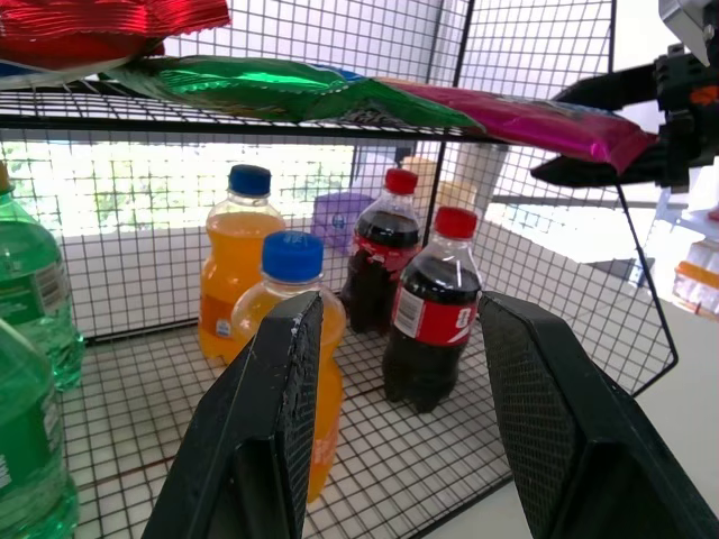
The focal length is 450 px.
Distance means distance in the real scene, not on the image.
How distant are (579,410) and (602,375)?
10 mm

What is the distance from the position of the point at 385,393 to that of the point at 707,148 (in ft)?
0.84

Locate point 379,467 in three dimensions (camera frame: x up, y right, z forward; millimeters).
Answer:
(-126, 13, 283)

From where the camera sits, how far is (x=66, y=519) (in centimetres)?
20.8

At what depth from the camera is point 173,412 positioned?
302mm

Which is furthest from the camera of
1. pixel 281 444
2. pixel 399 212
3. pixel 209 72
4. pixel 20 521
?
pixel 399 212

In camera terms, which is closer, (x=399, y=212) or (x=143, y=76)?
(x=143, y=76)

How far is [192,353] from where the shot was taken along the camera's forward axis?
0.36m

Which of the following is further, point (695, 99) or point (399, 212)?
point (399, 212)

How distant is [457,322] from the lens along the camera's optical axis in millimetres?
302

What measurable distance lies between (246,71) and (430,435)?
0.26 meters

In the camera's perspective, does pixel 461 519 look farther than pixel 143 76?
Yes

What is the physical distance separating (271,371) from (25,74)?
130 mm

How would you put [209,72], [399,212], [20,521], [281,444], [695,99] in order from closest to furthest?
1. [281,444]
2. [209,72]
3. [20,521]
4. [695,99]
5. [399,212]

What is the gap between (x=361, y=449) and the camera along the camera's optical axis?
11.60 inches

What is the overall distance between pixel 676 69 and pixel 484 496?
272 mm

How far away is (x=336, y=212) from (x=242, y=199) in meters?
0.28

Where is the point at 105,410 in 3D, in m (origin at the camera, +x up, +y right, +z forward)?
(-0.094, -0.169, 0.294)

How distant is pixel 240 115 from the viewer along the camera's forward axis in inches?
6.38

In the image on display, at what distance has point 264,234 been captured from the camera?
31.3 cm

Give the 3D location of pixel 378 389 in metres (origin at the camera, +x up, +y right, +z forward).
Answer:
(-0.095, 0.015, 0.355)

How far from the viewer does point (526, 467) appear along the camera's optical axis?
0.253 ft

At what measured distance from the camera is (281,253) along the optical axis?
0.656ft
